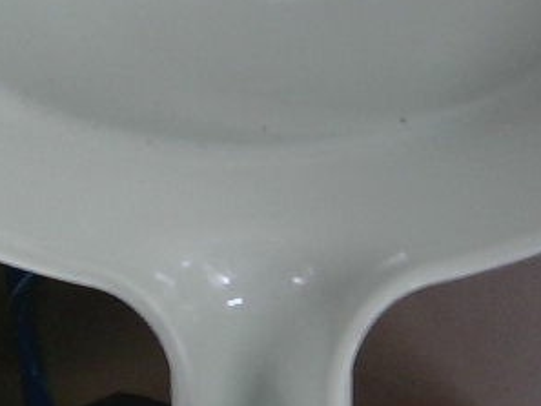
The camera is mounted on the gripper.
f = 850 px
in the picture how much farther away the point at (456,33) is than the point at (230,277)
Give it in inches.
The extra depth of the point at (456,33) over the point at (230,277) is 1.4 inches.
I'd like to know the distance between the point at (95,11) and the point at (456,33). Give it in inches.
The direct distance between the point at (95,11) and the point at (456,33) works out to 3.3 inches.
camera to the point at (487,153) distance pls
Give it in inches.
The point at (487,153) appears at a camera distance of 7.6 inches.
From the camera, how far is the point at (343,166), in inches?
Along the camera's viewing axis, the point at (343,166) is 7.8 inches out.
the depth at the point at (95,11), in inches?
Along the camera's viewing axis, the point at (95,11) is 7.9 inches out.
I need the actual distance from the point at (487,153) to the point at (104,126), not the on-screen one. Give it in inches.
Going straight from the point at (487,153) to the point at (104,126) covers 3.5 inches.
